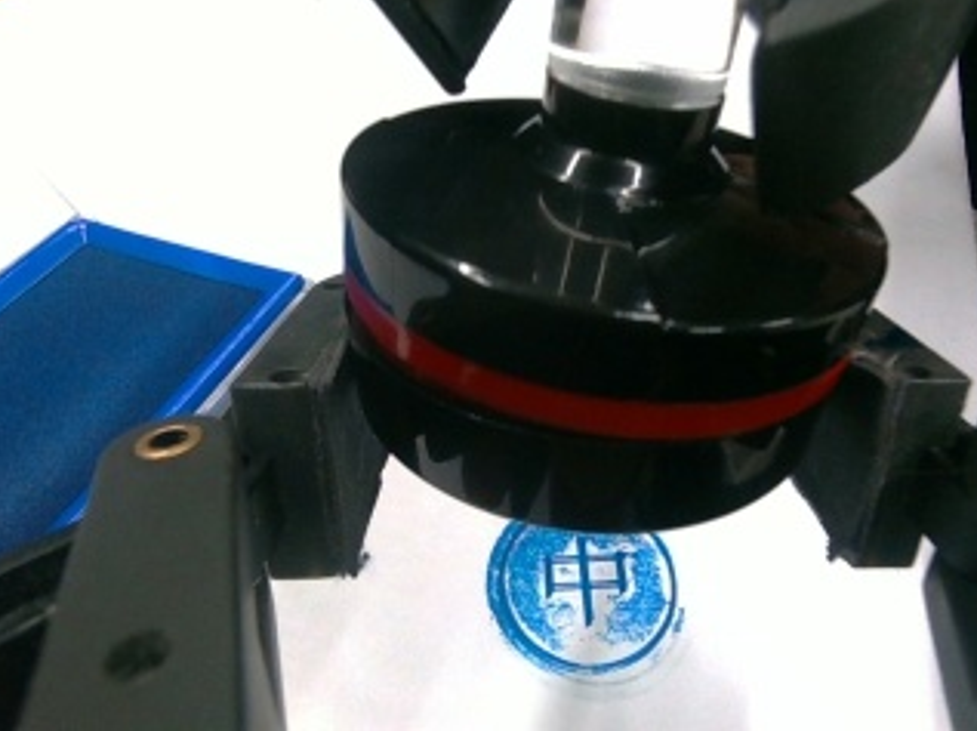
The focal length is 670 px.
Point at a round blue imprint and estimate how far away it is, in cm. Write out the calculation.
Position in the image: (577, 584)
Opposite edges: (489, 596), (676, 610)
Apparent size = √((676 − 489)² + (610 − 596)²) = 188 px
Physical size ≈ 4.1 cm
Depth = focal length × physical size / apparent size = 670 × 4.1 / 188 = 14.6 cm
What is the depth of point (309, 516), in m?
0.064
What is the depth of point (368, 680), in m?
0.135
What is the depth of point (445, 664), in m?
0.137
